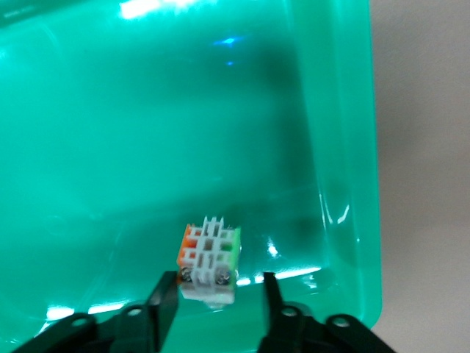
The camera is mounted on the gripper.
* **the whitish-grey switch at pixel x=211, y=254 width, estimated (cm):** 3.4
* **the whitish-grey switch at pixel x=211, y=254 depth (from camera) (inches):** 6.1
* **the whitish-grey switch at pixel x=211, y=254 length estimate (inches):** 1.9
